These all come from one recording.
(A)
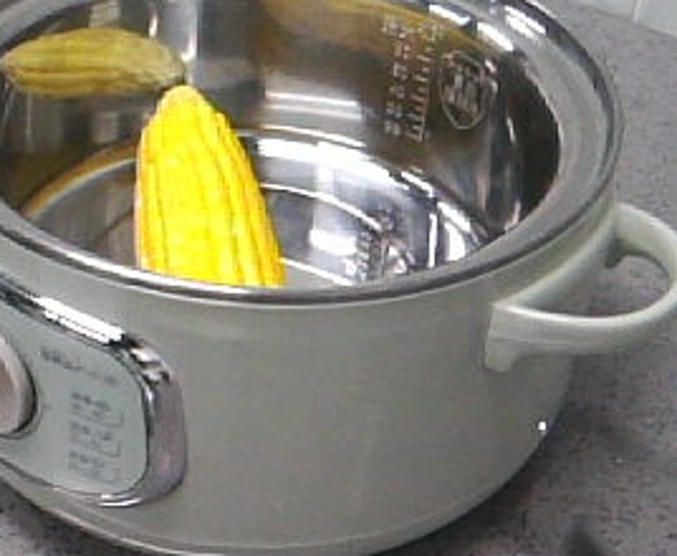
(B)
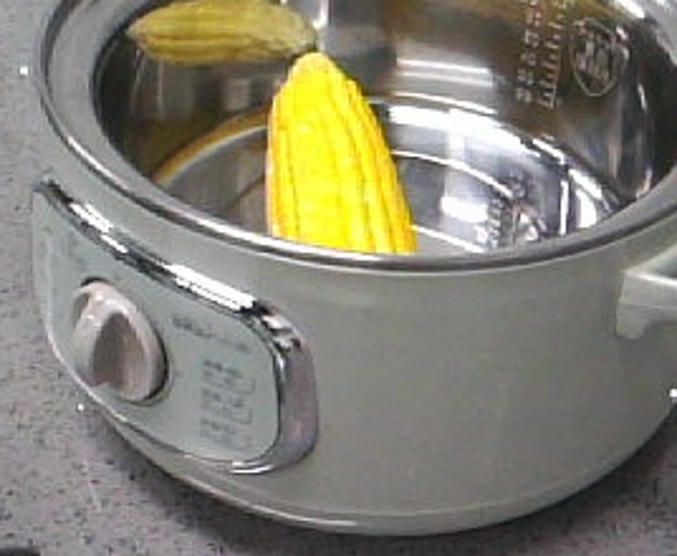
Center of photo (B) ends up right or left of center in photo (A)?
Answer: left
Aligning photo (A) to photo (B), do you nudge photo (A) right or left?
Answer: right
